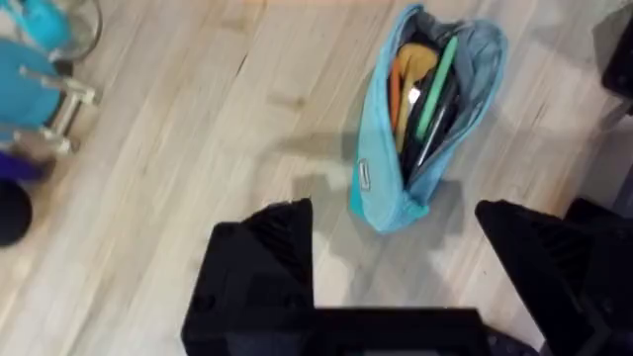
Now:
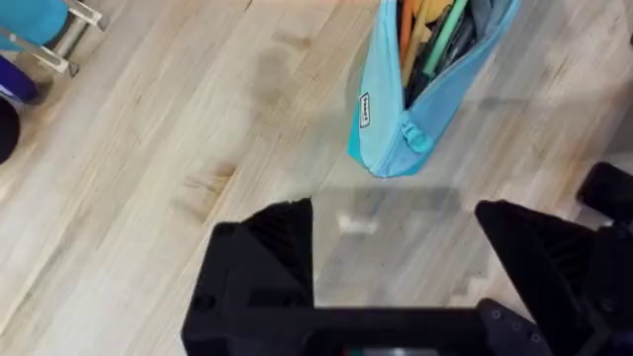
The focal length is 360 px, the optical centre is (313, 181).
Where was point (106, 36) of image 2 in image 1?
[101, 109]
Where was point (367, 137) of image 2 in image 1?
[369, 201]
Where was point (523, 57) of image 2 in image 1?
[505, 104]
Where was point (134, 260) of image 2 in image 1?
[163, 320]
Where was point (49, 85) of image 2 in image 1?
[52, 163]
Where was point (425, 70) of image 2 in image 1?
[417, 136]
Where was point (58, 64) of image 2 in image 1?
[59, 145]
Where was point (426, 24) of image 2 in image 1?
[414, 84]
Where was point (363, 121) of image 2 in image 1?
[363, 184]
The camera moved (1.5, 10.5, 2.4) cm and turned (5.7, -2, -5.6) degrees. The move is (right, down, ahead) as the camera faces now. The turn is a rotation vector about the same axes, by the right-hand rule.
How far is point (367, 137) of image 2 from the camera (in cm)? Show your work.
Match in image 1: (369, 201)
Lens distortion: small
Corrected for the turn = (369, 201) rotated by (-5.7, 2, 5.6) degrees = (379, 244)
Parallax in y = 244 - 137 = 107 px
Pixels from centre = 244 - 181 = 63 px
Depth = (focal length * move down - pixels from centre * move ahead) / parallax = (360 * 10.5 - 63 * 2.4) / 107 = (3780 - 151.2) / 107 = 3628.8 / 107 = 33.9 cm
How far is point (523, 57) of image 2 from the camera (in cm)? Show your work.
Match in image 1: (505, 104)
Lens distortion: small
Corrected for the turn = (505, 104) rotated by (-5.7, 2, 5.6) degrees = (524, 159)
Parallax in y = 159 - 57 = 102 px
Pixels from centre = 159 - 181 = -22 px
Depth = (focal length * move down - pixels from centre * move ahead) / parallax = (360 * 10.5 - (-22) * 2.4) / 102 = (3780 - (-52.8)) / 102 = 3832.8 / 102 = 37.6 cm
